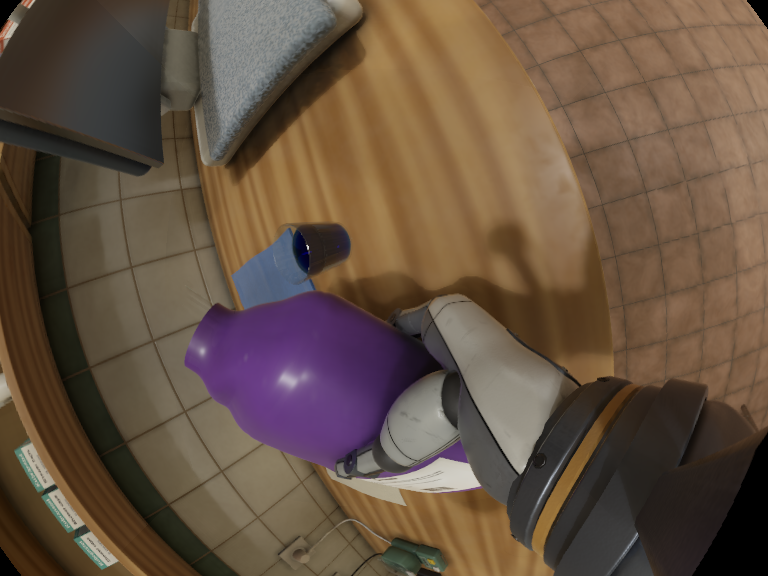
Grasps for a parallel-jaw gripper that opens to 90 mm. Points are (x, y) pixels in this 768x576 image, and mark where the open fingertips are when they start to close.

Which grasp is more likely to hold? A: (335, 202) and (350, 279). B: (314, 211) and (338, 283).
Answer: B

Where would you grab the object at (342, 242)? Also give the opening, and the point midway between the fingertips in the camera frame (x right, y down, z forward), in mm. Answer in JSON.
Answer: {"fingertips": [[319, 212], [334, 278]], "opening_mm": 78, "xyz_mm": [-66, -49, 313]}

